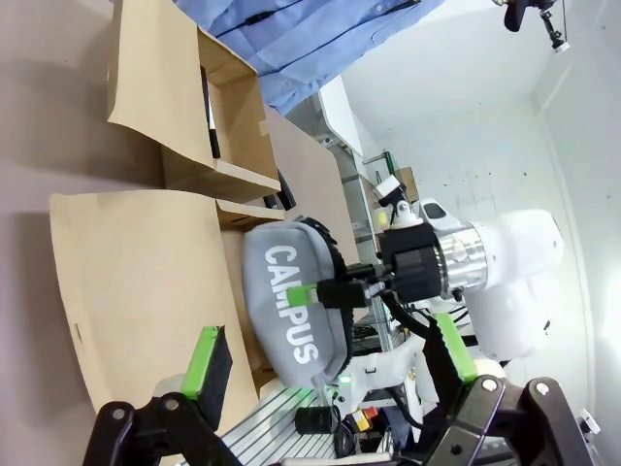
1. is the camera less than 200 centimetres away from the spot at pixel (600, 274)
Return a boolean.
False
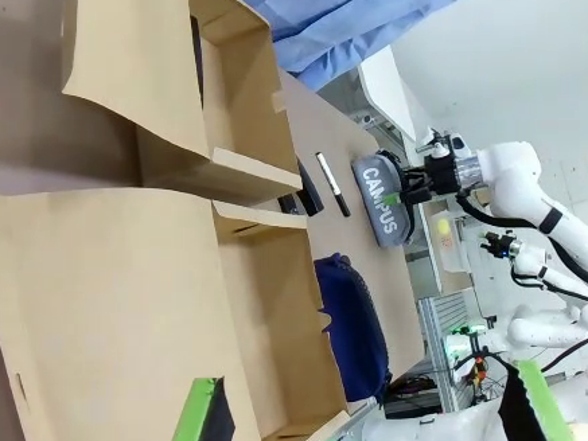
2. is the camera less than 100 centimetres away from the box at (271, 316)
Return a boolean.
True
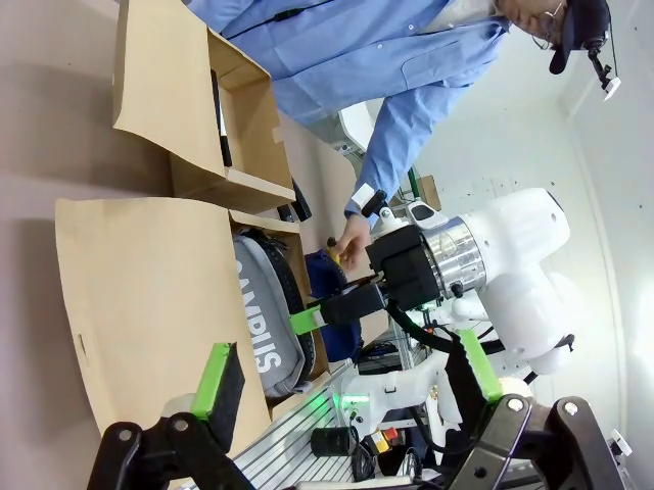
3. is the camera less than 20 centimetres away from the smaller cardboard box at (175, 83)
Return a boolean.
False
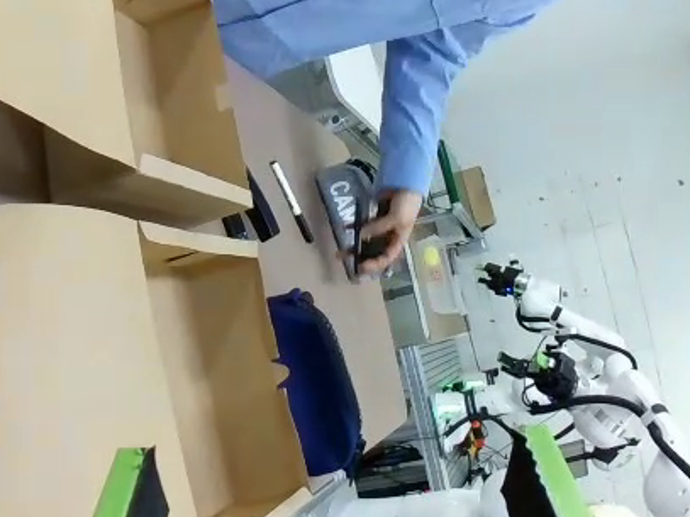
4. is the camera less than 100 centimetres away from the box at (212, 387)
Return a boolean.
True
